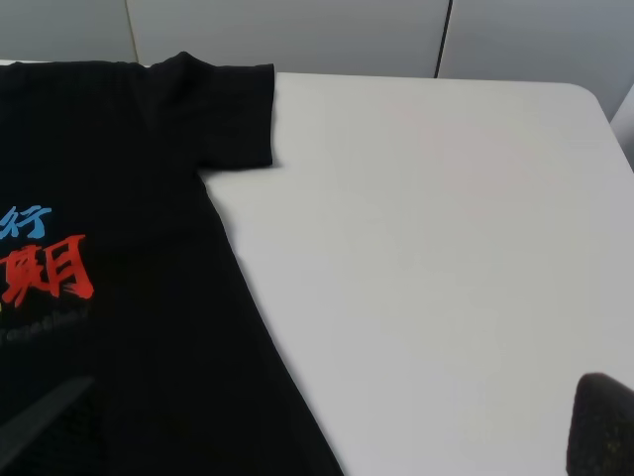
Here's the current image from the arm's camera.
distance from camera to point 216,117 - 596 mm.
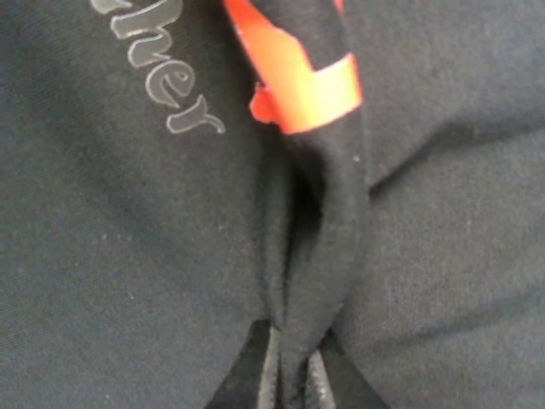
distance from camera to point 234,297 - 119 mm.
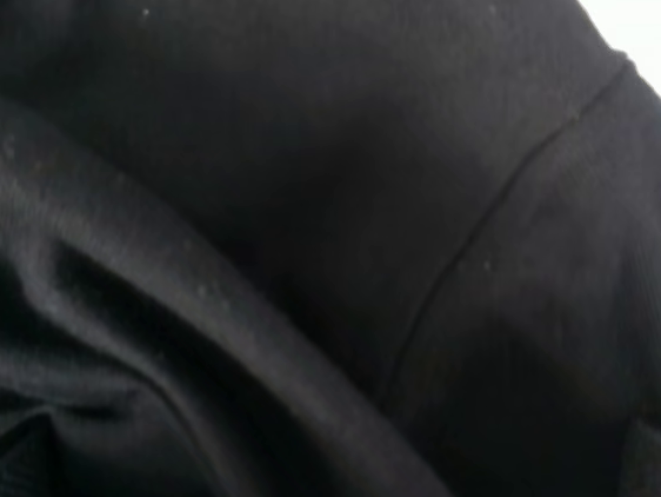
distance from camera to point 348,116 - 115 mm.
